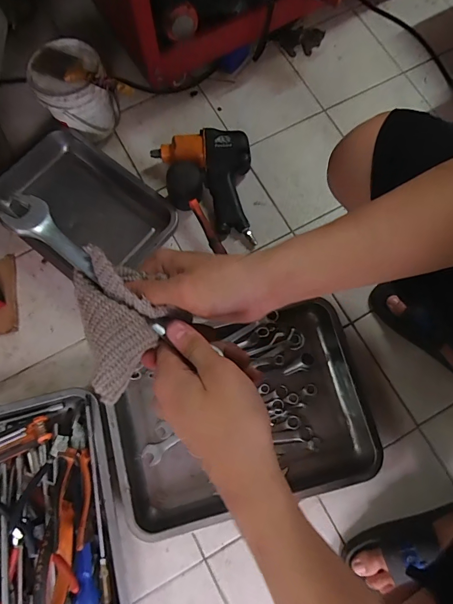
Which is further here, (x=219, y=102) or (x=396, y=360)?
(x=219, y=102)

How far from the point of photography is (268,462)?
22.1 cm

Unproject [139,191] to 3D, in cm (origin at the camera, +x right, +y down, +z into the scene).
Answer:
(-15.7, -19.9, 66.4)

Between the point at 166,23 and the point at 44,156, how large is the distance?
1.057 feet

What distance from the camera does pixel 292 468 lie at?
58.5 centimetres

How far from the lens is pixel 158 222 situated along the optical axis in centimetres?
68.1

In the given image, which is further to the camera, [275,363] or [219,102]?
[219,102]

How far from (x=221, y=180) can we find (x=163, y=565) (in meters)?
0.643

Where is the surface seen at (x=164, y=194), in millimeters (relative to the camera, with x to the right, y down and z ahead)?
(-114, -198, 680)

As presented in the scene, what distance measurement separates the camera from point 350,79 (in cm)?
78.5

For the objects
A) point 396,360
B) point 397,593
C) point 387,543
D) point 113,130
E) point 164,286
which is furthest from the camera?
point 113,130

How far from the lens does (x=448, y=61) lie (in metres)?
0.803

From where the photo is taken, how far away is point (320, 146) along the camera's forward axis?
0.738 meters

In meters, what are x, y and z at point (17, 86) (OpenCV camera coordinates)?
(-0.399, -0.410, 0.703)

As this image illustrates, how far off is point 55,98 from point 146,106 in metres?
0.201

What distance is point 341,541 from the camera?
0.571 metres

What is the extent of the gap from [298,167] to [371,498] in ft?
1.992

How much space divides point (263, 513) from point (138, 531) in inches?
16.47

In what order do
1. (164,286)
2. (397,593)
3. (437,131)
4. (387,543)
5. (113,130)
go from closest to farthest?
1. (164,286)
2. (397,593)
3. (437,131)
4. (387,543)
5. (113,130)

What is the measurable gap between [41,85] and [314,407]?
70.9cm

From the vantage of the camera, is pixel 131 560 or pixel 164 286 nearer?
pixel 164 286

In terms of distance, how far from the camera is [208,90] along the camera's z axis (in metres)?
0.769

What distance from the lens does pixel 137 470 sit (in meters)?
0.576
